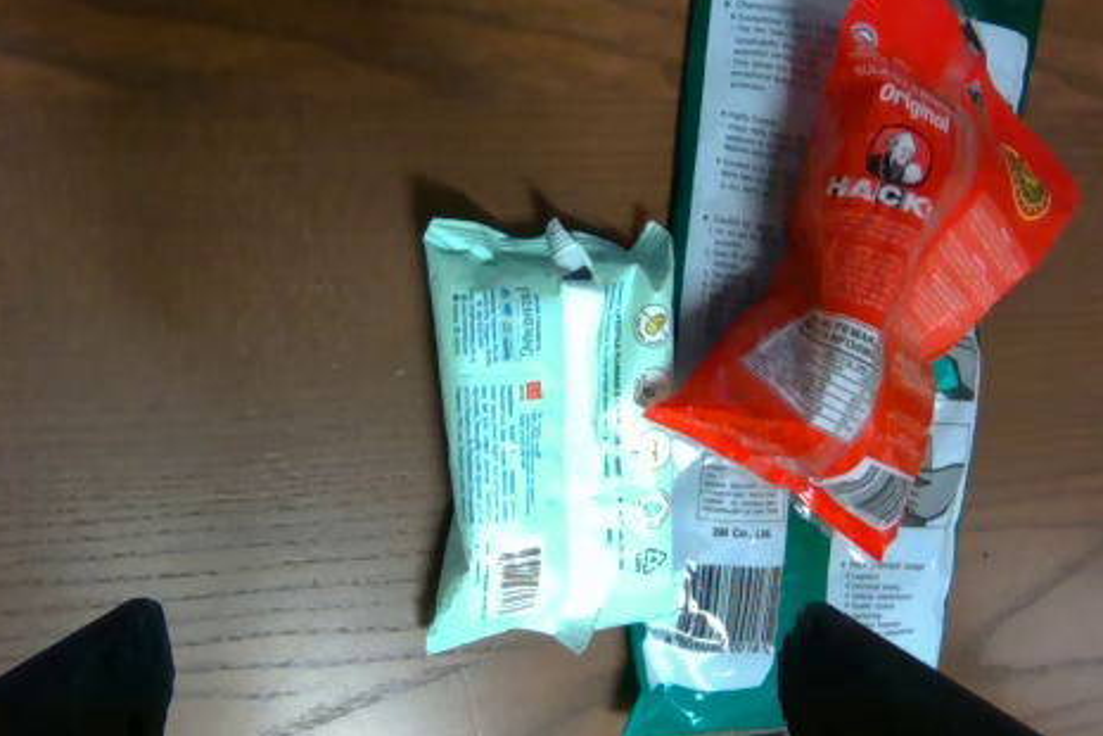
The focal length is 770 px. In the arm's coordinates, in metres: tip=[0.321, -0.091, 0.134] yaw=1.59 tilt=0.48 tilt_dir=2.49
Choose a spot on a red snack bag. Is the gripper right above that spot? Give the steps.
Red snack bag: at (935, 193)
Spot straight below the gripper: (320, 443)
Offset right in the image ≈ 0.159 m
Offset up in the image ≈ 0.075 m
Image right, in the arm's axes = (cos(yaw), sin(yaw)) = (cos(1.59), sin(1.59)) = (-0.019, 1.000)
Image up, in the arm's axes = (-sin(yaw), cos(yaw)) = (-1.000, -0.019)
Move = offset right × image right + offset up × image up = 0.159 × (-0.019, 1.000) + 0.075 × (-1.000, -0.019) = (-0.078, 0.158) m
Goal = tip + move = (0.321, -0.091) + (-0.078, 0.158) = (0.243, 0.067) m
Distance to move = √((-0.078)² + 0.158²) = 0.176 m
Lined up (within 0.02 m)? 0.176 ≥ 0.02, so no
